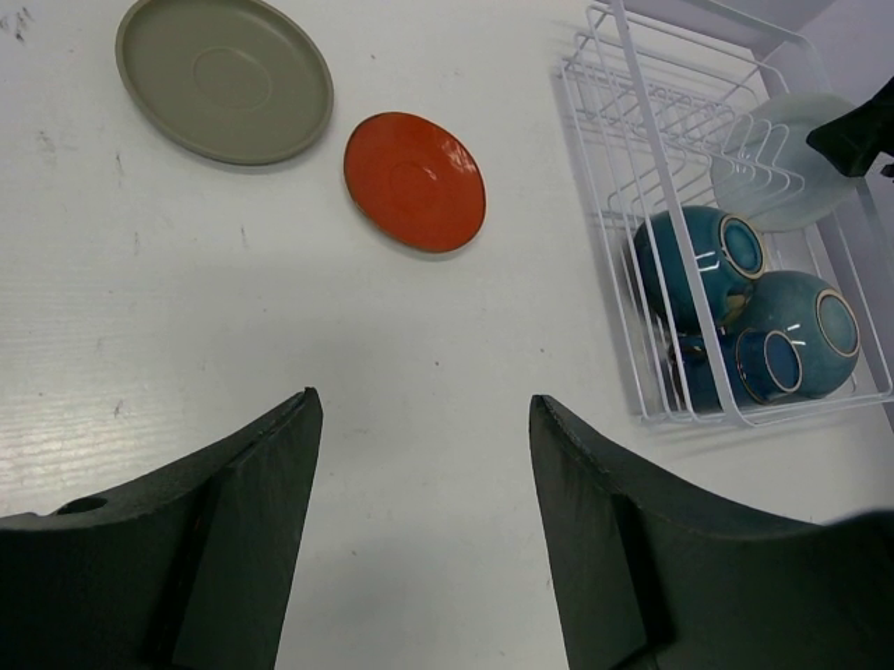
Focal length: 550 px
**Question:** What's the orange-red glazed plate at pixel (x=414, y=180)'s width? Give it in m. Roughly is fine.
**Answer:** 0.12 m wide.

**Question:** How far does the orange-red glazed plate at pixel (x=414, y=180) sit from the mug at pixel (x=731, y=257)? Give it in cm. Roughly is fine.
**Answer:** I get 27 cm.

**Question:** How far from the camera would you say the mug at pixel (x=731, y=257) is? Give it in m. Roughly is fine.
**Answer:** Maybe 0.45 m.

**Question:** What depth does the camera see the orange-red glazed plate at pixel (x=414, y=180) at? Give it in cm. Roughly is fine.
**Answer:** Roughly 43 cm.

